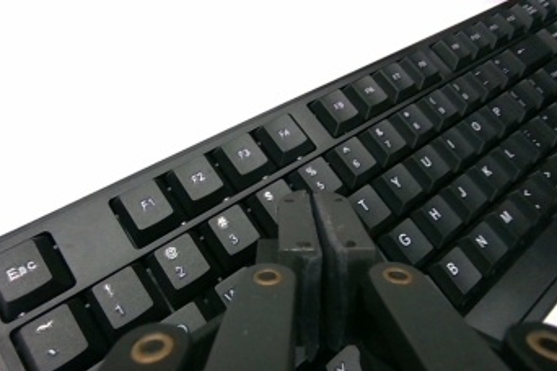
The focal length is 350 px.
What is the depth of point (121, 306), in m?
0.10
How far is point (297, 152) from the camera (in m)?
0.14
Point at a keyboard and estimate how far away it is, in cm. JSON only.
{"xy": [463, 137], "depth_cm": 15.8}
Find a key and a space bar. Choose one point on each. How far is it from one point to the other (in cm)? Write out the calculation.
Key: at (26, 275), depth ≈ 9.7 cm
Space bar: at (500, 309), depth ≈ 12.8 cm
Difference across the image ≈ 15.2 cm
Depth difference = 12.8 - 9.7 = 3.1 cm
Distance = sqrt(difference across the image^2 + depth difference^2) = sqrt(15.2^2 + 3.1^2) = 15.5 cm
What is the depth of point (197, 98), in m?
0.16
